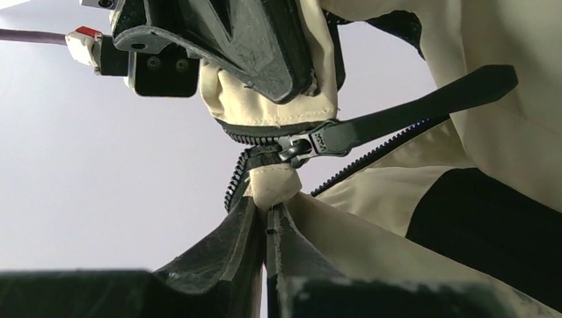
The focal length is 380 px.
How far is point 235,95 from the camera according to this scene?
135 millimetres

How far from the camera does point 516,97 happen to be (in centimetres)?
14.2

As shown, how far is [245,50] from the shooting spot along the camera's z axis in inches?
4.58

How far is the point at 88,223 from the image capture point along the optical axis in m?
0.70

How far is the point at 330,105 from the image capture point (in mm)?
111

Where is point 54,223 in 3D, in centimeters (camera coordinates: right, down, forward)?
(-42.5, 12.2, 70.5)

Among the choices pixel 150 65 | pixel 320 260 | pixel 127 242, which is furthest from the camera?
pixel 127 242

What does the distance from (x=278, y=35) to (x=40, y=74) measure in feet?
2.84

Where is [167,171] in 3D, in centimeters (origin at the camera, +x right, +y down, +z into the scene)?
(-21.0, 2.4, 70.1)

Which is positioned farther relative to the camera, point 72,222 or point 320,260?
point 72,222

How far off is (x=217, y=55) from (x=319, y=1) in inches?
1.48

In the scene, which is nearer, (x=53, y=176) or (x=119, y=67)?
(x=119, y=67)

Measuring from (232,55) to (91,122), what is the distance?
72.2 cm

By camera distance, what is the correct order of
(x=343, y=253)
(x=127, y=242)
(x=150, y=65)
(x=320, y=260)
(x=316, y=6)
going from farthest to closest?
(x=127, y=242), (x=150, y=65), (x=343, y=253), (x=316, y=6), (x=320, y=260)

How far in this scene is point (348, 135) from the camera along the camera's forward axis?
0.377ft

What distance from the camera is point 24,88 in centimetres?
78.8

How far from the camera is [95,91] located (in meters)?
0.76

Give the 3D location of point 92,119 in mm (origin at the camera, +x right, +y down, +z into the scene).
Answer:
(-373, -78, 749)

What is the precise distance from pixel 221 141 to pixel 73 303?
26.58 inches

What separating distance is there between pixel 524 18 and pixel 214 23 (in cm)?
10.4

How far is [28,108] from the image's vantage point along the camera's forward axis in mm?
774

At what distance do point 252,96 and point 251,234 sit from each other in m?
0.05
